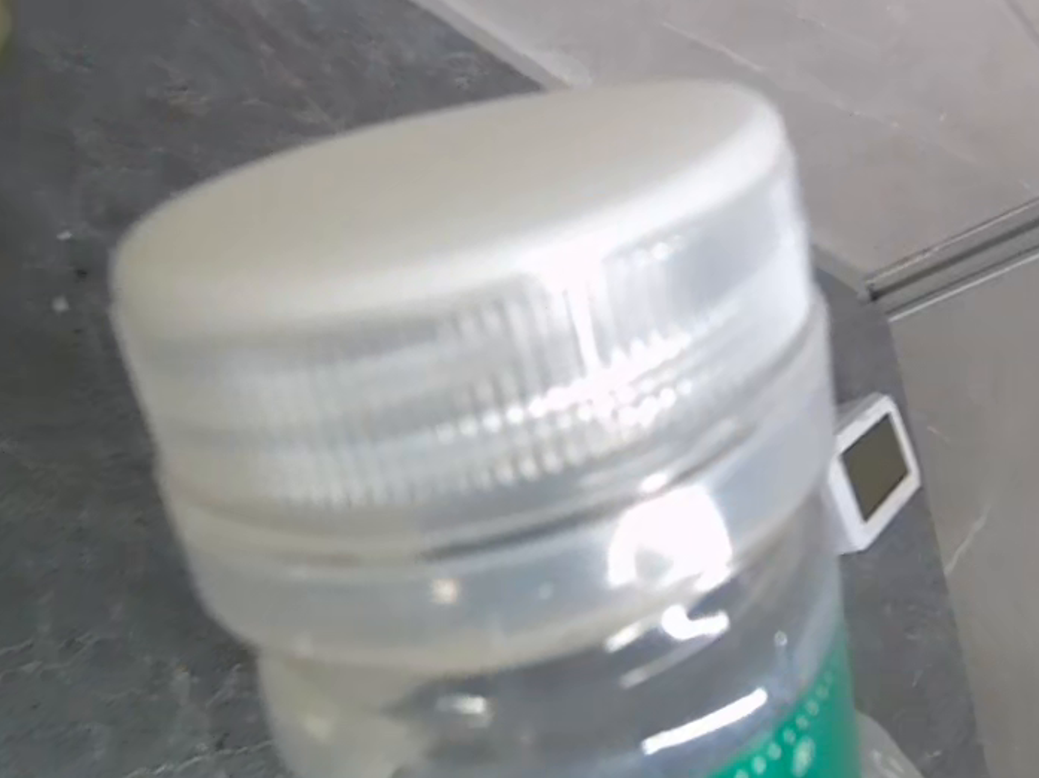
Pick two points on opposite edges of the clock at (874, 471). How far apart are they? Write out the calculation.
Real size ≈ 8.4 cm
Opposite edges: (863, 401), (884, 530)
Apparent size = sqrt((884 - 863)^2 + (530 - 401)^2) = 131 px
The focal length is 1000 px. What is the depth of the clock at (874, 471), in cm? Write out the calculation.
Distance = focal length * real size / apparent size = 1000 * 8.4 / 131 = 64.1 cm
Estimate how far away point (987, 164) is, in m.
0.814
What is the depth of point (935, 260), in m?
0.930
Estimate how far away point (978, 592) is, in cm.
88.8
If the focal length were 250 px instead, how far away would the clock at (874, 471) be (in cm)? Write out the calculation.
Distance = focal length * real size / apparent size = 250 * 8.4 / 131 = 16.0 cm
